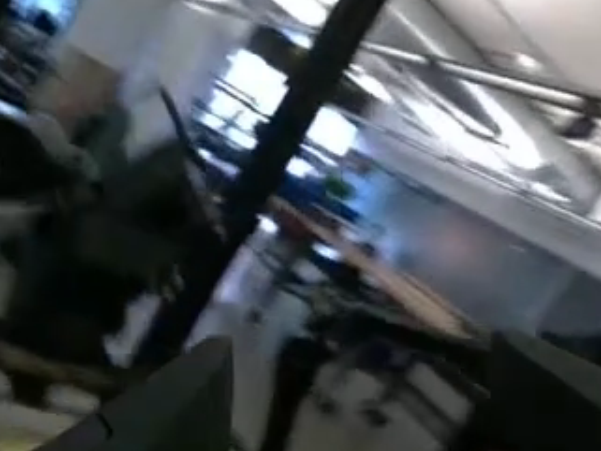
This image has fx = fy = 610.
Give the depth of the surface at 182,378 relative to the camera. About 0.3 ft from the camera.
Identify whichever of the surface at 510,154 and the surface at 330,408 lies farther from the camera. Farther: the surface at 510,154
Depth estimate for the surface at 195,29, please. Around 15.7 ft.
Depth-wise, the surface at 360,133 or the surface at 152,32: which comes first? It's the surface at 152,32.
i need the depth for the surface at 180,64 About 15.6 ft.
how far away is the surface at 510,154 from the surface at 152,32 I get 10.5 ft.
